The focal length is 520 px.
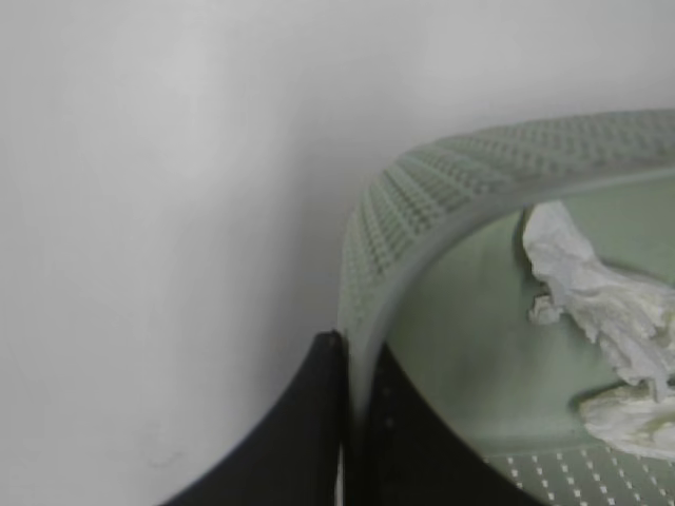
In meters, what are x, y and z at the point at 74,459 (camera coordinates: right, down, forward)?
(-0.132, 0.109, 0.258)

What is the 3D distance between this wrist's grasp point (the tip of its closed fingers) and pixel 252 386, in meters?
0.147

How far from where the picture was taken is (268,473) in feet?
0.219

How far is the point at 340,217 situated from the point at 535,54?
0.357 feet

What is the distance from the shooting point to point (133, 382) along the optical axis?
9.84 inches

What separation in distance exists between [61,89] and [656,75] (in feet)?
0.829

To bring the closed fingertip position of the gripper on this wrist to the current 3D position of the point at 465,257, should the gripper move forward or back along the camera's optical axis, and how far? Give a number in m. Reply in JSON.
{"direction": "forward", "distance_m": 0.090}

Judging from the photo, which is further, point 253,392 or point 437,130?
point 253,392

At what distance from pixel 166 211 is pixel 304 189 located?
0.203 feet

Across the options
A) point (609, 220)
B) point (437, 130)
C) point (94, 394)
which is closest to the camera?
point (609, 220)

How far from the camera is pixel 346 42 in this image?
21.7 cm

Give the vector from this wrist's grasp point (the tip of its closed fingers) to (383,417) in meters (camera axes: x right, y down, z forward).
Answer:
(0.005, -0.004, -0.038)

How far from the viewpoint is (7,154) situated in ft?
0.721

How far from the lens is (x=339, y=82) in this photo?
0.220 meters

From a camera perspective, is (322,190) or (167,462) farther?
(167,462)

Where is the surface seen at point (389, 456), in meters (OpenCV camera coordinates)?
(0.007, 0.030, 0.072)

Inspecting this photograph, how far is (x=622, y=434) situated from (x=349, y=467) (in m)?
0.175

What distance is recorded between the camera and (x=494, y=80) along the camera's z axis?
0.735ft

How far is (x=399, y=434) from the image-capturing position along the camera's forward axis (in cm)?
7.7

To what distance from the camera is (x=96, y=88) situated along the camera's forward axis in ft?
0.707

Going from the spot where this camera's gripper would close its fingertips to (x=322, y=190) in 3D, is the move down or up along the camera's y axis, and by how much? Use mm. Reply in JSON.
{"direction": "up", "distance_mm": 54}

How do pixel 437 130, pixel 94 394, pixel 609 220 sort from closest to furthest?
pixel 609 220 → pixel 437 130 → pixel 94 394

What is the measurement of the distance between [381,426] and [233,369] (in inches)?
7.24

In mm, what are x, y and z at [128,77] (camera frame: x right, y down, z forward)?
(-88, -66, 215)

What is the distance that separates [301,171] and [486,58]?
0.304ft

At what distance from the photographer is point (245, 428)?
0.260 m

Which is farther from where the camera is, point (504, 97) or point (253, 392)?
point (253, 392)
